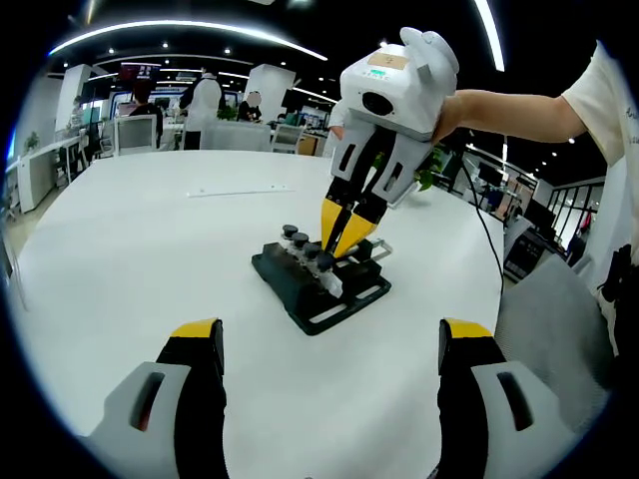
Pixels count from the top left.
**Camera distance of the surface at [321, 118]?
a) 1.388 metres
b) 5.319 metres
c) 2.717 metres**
b

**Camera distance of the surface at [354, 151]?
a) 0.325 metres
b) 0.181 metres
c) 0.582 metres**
b

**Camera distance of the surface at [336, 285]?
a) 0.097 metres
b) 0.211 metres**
b

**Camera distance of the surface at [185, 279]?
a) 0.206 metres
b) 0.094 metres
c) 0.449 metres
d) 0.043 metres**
a

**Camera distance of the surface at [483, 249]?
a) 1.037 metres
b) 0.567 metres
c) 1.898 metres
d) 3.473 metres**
b

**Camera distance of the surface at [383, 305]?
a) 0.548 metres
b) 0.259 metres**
b

